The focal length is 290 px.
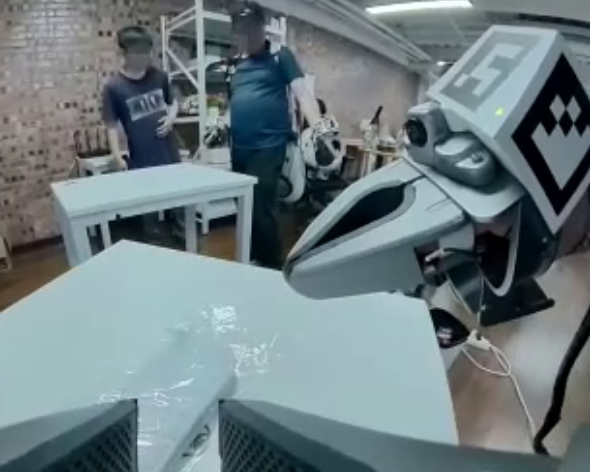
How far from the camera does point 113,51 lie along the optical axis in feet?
6.515

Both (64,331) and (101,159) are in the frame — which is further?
(101,159)

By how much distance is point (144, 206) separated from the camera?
3.047ft

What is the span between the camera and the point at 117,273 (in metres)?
0.436

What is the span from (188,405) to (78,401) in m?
0.116

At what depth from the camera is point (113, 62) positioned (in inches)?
79.49

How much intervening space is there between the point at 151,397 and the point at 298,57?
13.505 feet

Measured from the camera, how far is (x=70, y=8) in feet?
5.193

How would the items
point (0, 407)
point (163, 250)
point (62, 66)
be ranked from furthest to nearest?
point (62, 66)
point (163, 250)
point (0, 407)

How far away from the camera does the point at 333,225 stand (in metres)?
0.203

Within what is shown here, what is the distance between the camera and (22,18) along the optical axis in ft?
4.292

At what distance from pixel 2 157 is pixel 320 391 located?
2.663 meters

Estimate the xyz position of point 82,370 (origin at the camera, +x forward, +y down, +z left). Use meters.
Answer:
(0.244, 0.153, 0.226)

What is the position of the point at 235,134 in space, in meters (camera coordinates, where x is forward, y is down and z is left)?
(1.661, -0.597, 0.323)

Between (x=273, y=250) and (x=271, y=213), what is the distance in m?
0.241

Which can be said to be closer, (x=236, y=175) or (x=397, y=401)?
(x=397, y=401)

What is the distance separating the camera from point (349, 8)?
339.6 centimetres

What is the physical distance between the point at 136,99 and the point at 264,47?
81.5 centimetres

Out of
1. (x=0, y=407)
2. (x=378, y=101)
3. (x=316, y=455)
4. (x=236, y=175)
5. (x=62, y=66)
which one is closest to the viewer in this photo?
(x=316, y=455)

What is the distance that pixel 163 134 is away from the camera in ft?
5.669

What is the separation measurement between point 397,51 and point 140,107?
526.3 centimetres

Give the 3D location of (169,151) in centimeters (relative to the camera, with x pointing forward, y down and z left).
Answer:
(181.5, -58.8, 81.0)
